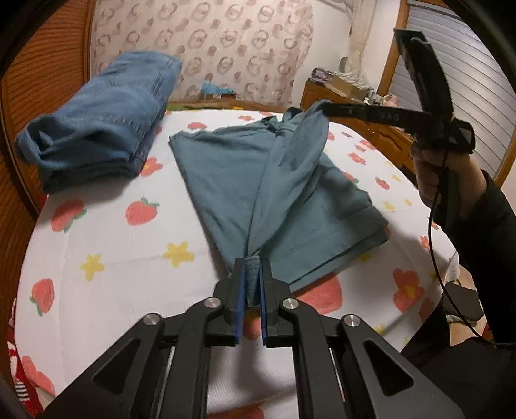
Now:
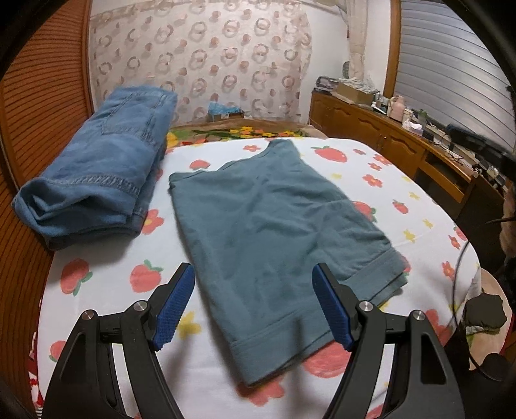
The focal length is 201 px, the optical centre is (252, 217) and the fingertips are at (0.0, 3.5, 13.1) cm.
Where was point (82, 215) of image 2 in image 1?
[87, 150]
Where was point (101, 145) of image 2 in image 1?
[111, 93]
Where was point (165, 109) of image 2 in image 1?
[171, 72]
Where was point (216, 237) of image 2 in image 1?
[214, 181]
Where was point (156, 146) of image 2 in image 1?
[161, 101]
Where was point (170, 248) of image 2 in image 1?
[168, 188]
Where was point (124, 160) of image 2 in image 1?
[134, 105]
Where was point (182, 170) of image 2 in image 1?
[179, 129]
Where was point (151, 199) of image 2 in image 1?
[150, 148]
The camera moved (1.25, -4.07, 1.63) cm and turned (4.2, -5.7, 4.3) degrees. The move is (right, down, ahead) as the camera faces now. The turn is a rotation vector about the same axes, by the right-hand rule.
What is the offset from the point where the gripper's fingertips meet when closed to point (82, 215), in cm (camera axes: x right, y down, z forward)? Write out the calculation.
In image 1: (87, 150)
Lens distortion: large, but it has little effect on this depth
Corrected for the turn = (87, 150) rotated by (-4.2, 5.7, -4.3) degrees = (117, 181)
Parallax in x = 117 - 82 = 35 px
Pixels from centre = 117 - 252 = -135 px
Depth = (focal length * move right - pixels from centre * move ahead) / parallax = (201 * 1.25 - (-135) * 1.63) / 35 = (251.25 - (-220.05)) / 35 = 471.3 / 35 = 13.5 cm
Right of the camera ~ -15.7 cm
Down from the camera ~ -0.1 cm
From the fingertips = (right, down, depth) - fingertips = (-15.7, -0.1, 13.5) - (0.0, 3.5, 13.1) = (-15.7, -3.6, 0.4) cm
Is that point where the fingertips would close? no
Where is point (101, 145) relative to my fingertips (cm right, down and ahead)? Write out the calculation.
In image 1: (111, 93)
Lens distortion: too large to triangulate
Estimated depth ~ 16.9 cm
Right of the camera ~ -17.1 cm
Down from the camera ~ -8.2 cm
From the fingertips = (right, down, depth) - fingertips = (-17.1, -8.2, 16.9) - (0.0, 3.5, 13.1) = (-17.1, -11.7, 3.8) cm
Is that point where the fingertips would close? no
